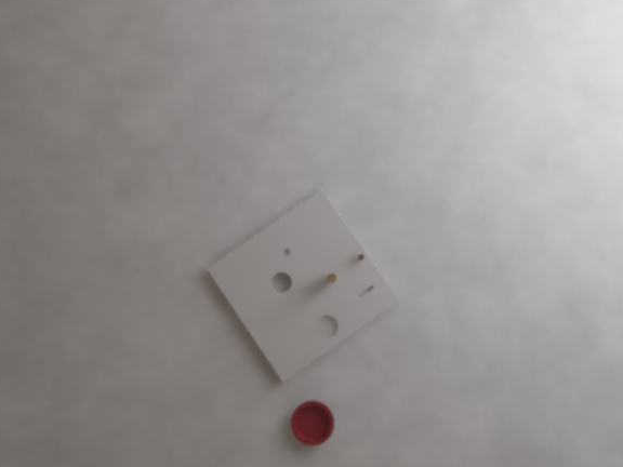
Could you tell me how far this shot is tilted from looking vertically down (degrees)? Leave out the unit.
6

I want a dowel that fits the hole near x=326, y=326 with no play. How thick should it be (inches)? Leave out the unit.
1

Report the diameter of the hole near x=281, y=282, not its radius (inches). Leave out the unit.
1

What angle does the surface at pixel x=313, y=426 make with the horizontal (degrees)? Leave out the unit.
0

